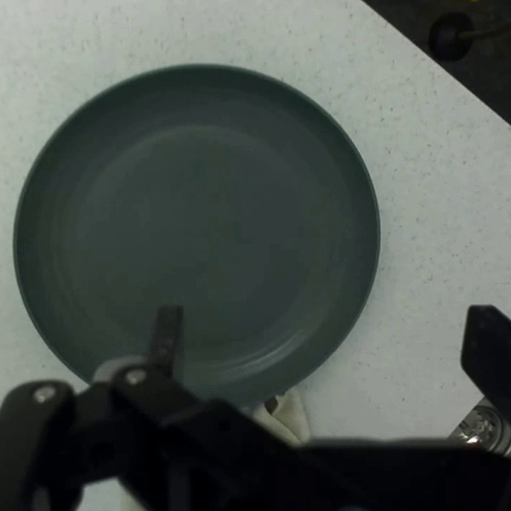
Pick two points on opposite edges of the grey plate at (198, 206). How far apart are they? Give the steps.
Actual span ≈ 25.5 cm
Edge pixels: (19, 203), (377, 257)
Span in pixels = √((377 - 19)² + (257 - 203)²) = 362 px
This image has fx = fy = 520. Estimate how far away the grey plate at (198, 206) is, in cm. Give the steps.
Depth = focal length · actual span / span in pixels = 520 · 25.5 / 362 = 36.6 cm
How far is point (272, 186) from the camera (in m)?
0.386
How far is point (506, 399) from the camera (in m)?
0.135
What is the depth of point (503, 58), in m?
1.316
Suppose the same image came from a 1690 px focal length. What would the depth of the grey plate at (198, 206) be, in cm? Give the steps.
Depth = focal length · actual span / span in pixels = 1690 · 25.5 / 362 = 119.0 cm
